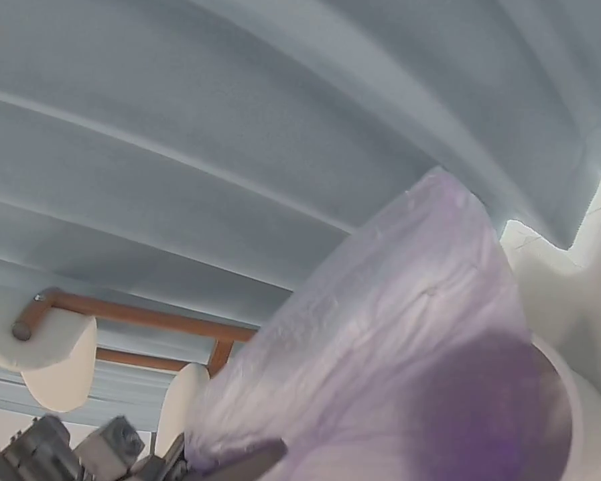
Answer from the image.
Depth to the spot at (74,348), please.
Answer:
0.470 metres
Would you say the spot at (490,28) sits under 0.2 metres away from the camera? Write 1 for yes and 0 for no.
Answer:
0
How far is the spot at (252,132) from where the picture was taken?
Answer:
0.428 metres
